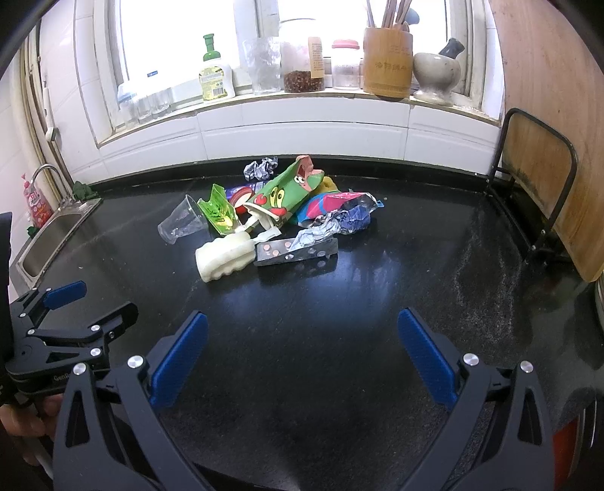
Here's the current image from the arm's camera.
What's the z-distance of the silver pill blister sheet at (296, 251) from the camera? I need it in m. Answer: ~0.300 m
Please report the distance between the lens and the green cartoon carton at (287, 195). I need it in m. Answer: ~0.314 m
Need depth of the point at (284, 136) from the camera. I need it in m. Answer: ~0.436 m
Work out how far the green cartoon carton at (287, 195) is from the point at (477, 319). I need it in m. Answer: ~0.303 m
